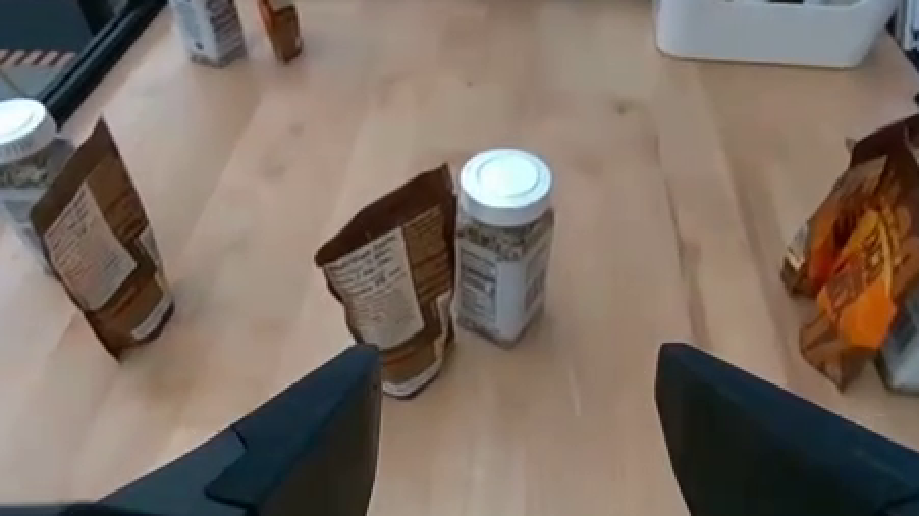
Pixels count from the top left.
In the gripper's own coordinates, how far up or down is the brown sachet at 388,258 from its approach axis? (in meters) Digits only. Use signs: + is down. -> 0.044
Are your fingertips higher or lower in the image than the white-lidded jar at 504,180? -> lower
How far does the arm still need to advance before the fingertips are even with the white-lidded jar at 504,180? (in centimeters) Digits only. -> 21.5
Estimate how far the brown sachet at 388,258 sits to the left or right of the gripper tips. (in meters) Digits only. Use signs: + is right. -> -0.041
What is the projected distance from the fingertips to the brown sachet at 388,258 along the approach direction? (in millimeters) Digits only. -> 190
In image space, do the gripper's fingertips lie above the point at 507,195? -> no
